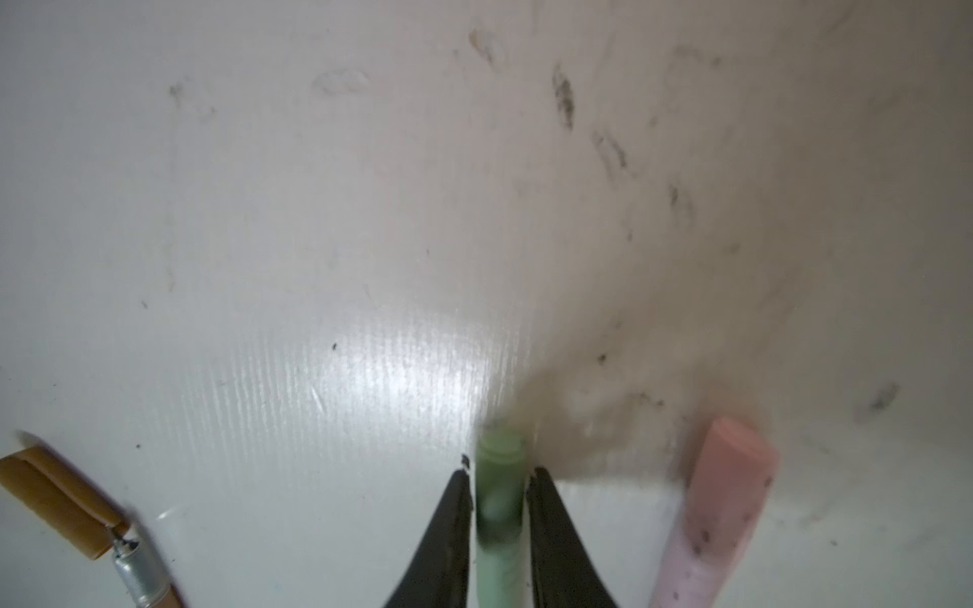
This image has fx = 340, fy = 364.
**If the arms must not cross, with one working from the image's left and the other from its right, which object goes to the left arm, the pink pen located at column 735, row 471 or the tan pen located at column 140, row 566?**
the tan pen

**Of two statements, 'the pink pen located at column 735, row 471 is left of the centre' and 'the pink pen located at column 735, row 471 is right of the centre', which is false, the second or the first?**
the first

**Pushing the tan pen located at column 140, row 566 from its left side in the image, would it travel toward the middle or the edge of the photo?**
the middle

